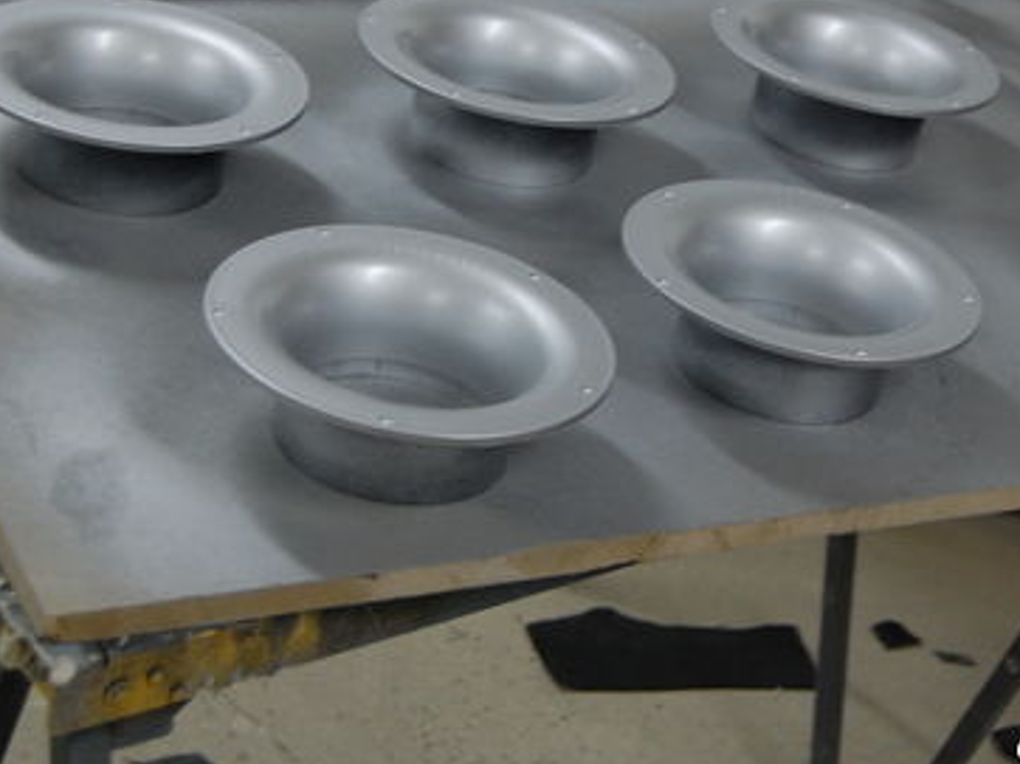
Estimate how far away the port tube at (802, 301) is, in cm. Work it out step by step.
Endpoints: (620, 227), (968, 341)
Real size ≈ 18.9 cm
Apparent size = √((968 - 620)² + (341 - 227)²) = 366 px
Focal length ≈ 2400 px
Depth = focal length × real size / apparent size = 2400 × 18.9 / 366 = 123.9 cm
